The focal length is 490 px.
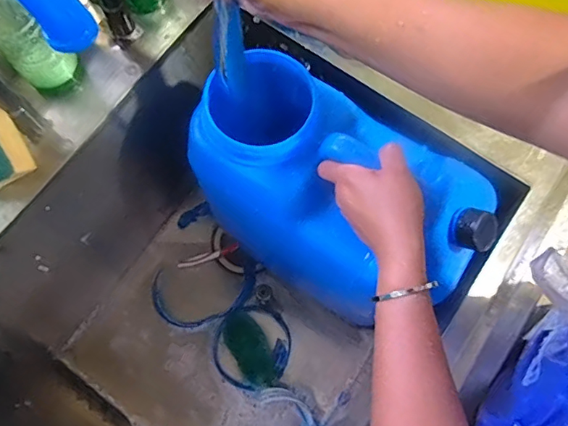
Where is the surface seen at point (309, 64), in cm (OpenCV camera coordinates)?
(3.0, -17.4, 56.8)

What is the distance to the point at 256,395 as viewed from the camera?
78.5 centimetres

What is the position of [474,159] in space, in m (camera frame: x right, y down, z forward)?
(0.208, -0.059, 0.530)

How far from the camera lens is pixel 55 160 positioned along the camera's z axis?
1.814ft

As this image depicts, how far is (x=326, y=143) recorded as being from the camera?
475 millimetres

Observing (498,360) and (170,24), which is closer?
(498,360)

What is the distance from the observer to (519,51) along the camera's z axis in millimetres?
322

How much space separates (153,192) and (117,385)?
0.33m

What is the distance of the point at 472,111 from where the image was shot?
14.16 inches

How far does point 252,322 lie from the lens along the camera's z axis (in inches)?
32.24

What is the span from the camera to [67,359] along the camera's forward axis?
795 mm

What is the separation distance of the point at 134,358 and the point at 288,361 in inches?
10.02

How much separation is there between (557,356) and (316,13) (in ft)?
1.00

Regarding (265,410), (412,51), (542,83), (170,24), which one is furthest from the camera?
(265,410)

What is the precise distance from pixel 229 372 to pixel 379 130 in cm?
47.8

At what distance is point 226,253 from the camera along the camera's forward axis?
89.1 centimetres

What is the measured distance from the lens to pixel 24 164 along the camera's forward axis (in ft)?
1.59

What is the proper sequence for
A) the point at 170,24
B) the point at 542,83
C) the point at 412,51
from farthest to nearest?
the point at 170,24 → the point at 412,51 → the point at 542,83

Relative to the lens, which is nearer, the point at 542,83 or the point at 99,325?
the point at 542,83

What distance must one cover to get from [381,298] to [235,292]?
0.47m

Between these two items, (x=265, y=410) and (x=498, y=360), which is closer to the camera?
(x=498, y=360)

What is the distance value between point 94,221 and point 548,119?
720 millimetres

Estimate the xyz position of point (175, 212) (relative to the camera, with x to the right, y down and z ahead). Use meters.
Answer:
(-0.194, -0.001, 0.871)
